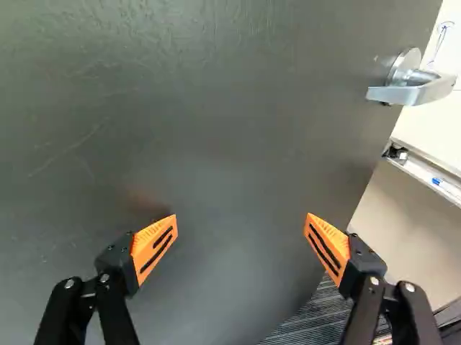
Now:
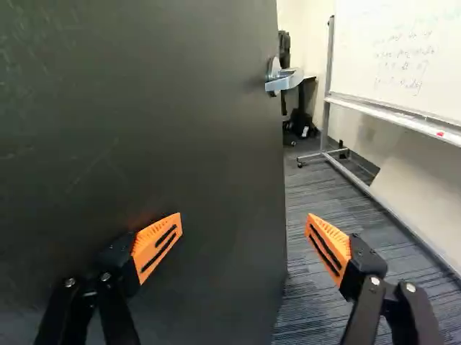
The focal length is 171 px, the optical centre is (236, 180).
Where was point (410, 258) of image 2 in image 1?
hidden
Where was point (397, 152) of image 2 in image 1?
hidden
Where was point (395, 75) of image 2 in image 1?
hidden
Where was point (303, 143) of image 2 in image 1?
hidden
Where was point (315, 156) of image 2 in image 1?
hidden
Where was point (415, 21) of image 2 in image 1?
hidden
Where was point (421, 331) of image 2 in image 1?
on the gripper
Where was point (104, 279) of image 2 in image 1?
on the gripper
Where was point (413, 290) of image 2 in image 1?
on the gripper
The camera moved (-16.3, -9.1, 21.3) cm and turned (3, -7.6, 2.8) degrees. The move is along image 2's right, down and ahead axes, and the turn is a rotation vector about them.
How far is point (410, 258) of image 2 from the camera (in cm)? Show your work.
Same point in image 1: hidden, so can't triangulate
Estimated depth ~ 93.4 cm
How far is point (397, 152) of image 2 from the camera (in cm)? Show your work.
Same point in image 1: hidden, so can't triangulate
Estimated depth ~ 115.1 cm
